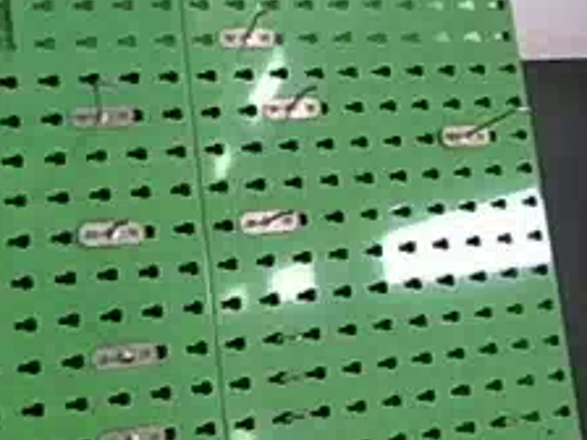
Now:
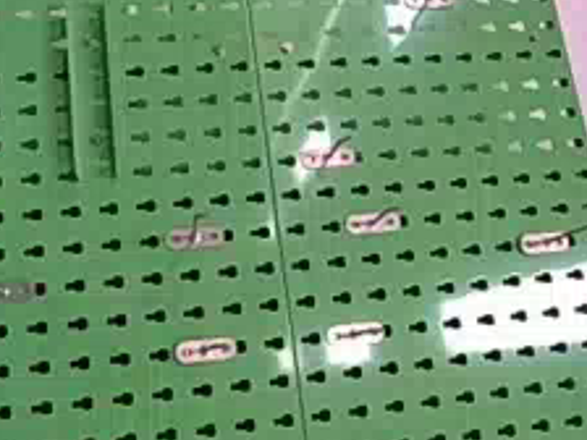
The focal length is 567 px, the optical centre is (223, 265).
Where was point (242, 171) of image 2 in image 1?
[155, 48]
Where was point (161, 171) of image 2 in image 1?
[65, 44]
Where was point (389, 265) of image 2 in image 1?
[307, 153]
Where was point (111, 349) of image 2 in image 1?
[9, 231]
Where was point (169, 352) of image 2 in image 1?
[72, 234]
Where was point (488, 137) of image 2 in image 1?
[415, 26]
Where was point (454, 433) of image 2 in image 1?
[366, 323]
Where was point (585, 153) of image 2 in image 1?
[511, 47]
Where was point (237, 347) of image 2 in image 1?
[145, 231]
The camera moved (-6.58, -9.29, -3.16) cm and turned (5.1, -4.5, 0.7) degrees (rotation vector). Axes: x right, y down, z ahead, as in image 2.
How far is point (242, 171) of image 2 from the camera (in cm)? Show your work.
Match in image 1: (155, 48)
Lens distortion: small
With the camera's turn undone = (155, 48) rotated by (-5.1, 4.5, -0.7) degrees = (199, 106)
Parallax in y = 106 - 171 = -65 px
Pixels from centre = 106 - 265 = -159 px
Depth = (focal length · move down - pixels from centre · move ahead) / parallax = (567 · (-9.29) - (-159) · (-3.16)) / (-65) = (-5267.43 - 502.44) / (-65) = -5769.87 / (-65) = 88.8 cm
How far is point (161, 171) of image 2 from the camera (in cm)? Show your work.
Match in image 1: (65, 44)
Lens distortion: small
With the camera's turn undone = (65, 44) rotated by (-5.1, 4.5, -0.7) degrees = (114, 105)
Parallax in y = 105 - 171 = -66 px
Pixels from centre = 105 - 265 = -160 px
Depth = (focal length · move down - pixels from centre · move ahead) / parallax = (567 · (-9.29) - (-160) · (-3.16)) / (-66) = (-5267.43 - 505.6) / (-66) = -5773.03 / (-66) = 87.5 cm
